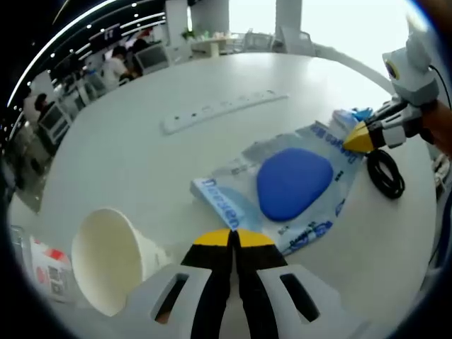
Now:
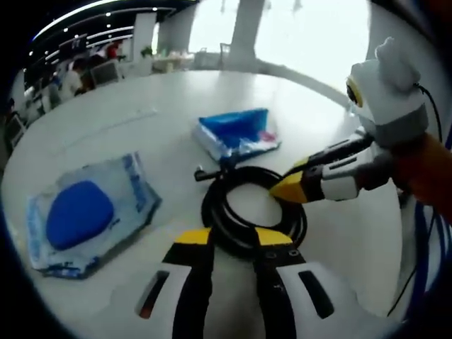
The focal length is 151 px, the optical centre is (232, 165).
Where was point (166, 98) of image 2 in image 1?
[278, 80]
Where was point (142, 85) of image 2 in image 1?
[230, 64]
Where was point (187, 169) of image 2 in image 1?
hidden
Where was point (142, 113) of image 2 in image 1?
[275, 93]
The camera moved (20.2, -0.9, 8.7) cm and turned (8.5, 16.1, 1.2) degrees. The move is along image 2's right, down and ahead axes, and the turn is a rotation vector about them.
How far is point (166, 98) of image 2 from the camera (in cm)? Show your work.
Match in image 1: (278, 80)
Lens distortion: too large to triangulate
Estimated depth: about 36.2 cm
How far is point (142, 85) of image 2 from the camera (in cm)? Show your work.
Match in image 1: (230, 64)
Lens distortion: too large to triangulate
Estimated depth: about 47.0 cm
